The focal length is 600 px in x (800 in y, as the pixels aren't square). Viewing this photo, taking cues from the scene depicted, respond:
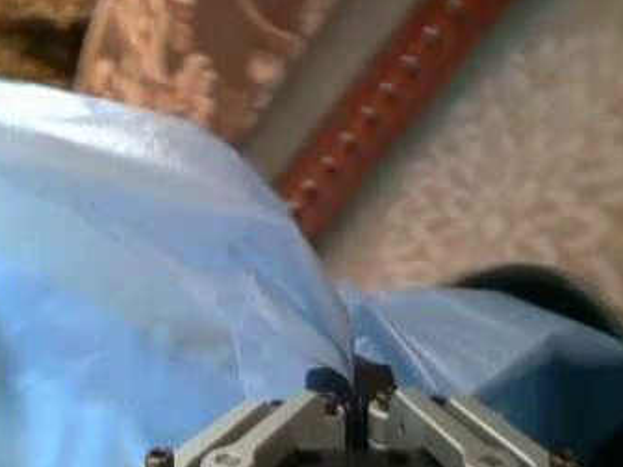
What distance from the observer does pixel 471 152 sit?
0.817 metres

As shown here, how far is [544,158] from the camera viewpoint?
69.8 centimetres

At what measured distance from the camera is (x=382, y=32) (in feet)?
2.556

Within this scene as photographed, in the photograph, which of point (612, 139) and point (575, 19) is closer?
point (612, 139)

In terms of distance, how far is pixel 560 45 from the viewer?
29.78 inches

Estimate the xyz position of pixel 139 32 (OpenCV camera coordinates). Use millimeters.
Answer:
(-206, -181, 713)

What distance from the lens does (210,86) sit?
720 millimetres

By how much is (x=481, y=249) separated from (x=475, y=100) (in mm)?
211

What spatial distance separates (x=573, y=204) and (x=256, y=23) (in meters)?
0.377

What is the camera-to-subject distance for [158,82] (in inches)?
28.55

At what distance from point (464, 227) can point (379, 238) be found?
173 millimetres

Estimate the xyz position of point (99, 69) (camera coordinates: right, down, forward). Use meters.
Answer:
(-0.268, -0.155, 0.752)

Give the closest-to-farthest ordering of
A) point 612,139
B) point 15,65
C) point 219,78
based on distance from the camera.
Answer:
point 612,139 < point 219,78 < point 15,65

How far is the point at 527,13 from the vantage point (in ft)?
2.775

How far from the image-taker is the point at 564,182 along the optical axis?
2.157ft

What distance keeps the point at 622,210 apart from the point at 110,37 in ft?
1.949

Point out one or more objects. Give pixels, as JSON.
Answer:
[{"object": "bag", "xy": [62, 286]}]
